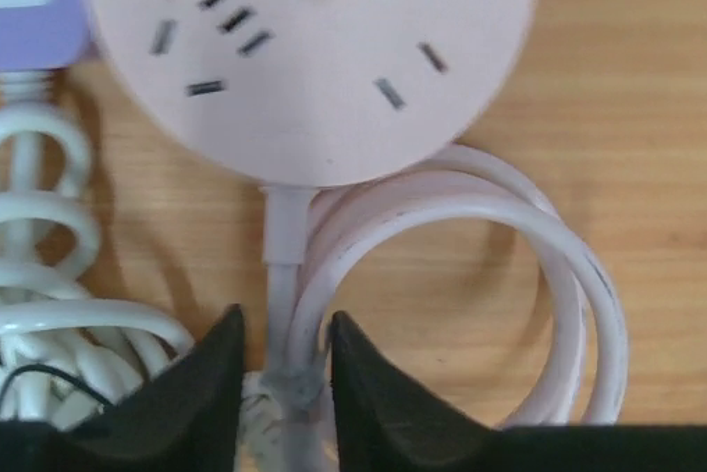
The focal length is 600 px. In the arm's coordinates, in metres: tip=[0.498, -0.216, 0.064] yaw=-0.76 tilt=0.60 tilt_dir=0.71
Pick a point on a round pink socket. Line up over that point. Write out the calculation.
Round pink socket: pixel (315, 21)
Going straight down, the gripper lands at: (287, 312)
Error right in the picture ≈ 0.005 m
Error up in the picture ≈ 0.068 m
Picture right, in the arm's axes = (cos(yaw), sin(yaw)) = (cos(-0.76), sin(-0.76)) = (0.725, -0.689)
Picture up, in the arm's axes = (-sin(yaw), cos(yaw)) = (0.689, 0.725)
Move = error right · picture right + error up · picture up = 0.005 · (0.725, -0.689) + 0.068 · (0.689, 0.725) = (0.050, 0.046) m
New position = tip + move = (0.498, -0.216) + (0.050, 0.046) = (0.548, -0.170) m
Length of the move = √(0.050² + 0.046²) = 0.068 m
Already lined up (within 0.02 m)? 0.068 ≥ 0.02, so no
